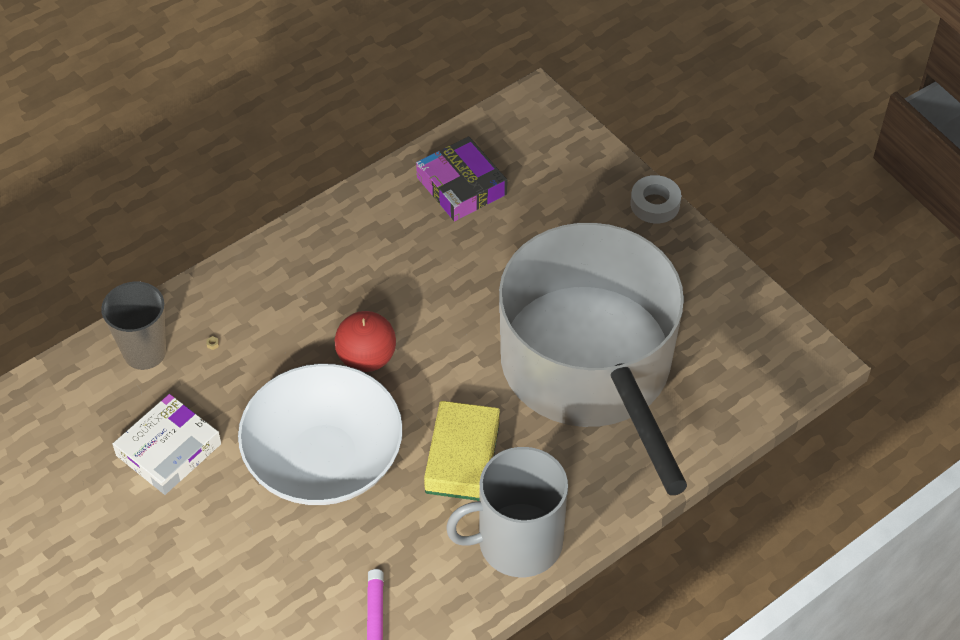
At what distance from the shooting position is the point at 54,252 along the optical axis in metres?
2.868

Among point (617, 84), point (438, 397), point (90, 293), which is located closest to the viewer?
point (438, 397)

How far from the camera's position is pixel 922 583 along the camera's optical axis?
1.802 m

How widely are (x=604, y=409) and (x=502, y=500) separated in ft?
0.507

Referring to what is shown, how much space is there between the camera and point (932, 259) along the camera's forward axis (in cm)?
286.6

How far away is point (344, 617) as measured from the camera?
1815mm

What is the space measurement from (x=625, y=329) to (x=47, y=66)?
1.501 m

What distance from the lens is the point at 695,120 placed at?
304.2 cm

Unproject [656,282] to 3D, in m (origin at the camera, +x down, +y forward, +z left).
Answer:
(-0.042, 1.989, -0.199)

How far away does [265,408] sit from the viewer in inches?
76.08

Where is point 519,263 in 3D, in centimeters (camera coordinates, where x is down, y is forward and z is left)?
(-6.3, 196.6, -4.4)

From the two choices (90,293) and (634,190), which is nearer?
(634,190)

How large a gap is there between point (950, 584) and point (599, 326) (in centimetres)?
47.8

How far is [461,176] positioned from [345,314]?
0.229m

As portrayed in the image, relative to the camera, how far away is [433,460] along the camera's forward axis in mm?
1890

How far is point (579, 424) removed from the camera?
6.395 ft

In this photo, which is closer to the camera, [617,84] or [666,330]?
[666,330]
